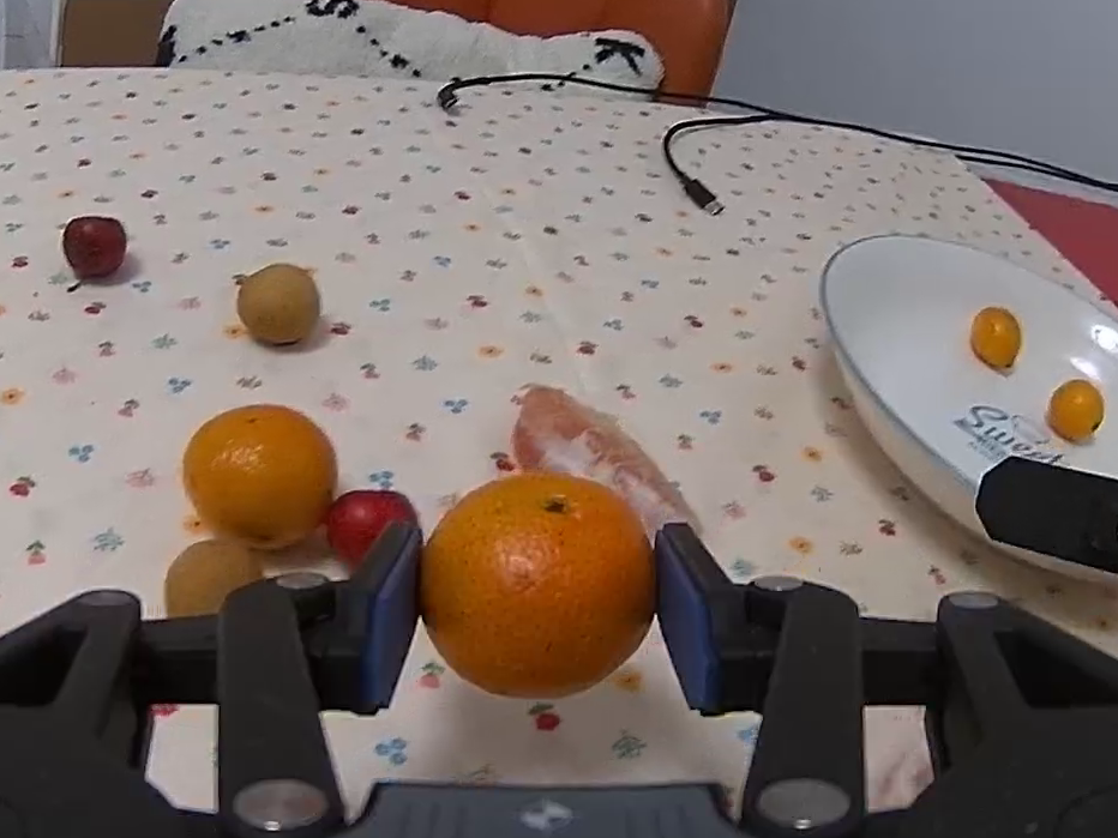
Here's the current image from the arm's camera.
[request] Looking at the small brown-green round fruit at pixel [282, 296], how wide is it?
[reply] 2.6 cm
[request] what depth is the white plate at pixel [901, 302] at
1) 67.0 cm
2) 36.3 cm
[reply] 2) 36.3 cm
